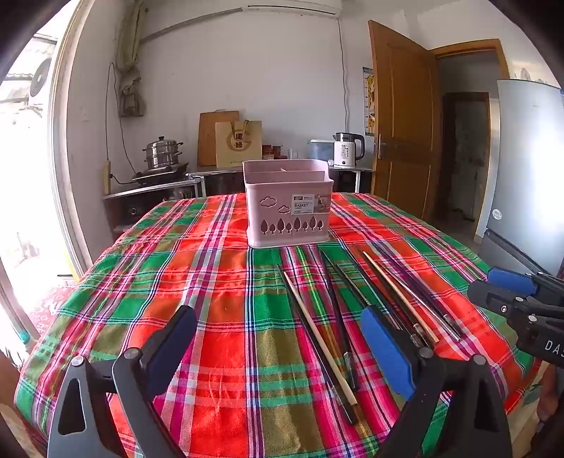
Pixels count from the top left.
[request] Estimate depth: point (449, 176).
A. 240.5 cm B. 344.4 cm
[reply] A.
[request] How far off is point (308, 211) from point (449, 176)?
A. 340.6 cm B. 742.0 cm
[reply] A.
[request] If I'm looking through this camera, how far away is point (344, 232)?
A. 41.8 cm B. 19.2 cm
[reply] A.
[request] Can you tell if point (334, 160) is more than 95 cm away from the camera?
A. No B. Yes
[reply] B.
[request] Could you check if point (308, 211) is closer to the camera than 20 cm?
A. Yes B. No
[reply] B.
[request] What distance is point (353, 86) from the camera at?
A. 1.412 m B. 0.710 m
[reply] A.
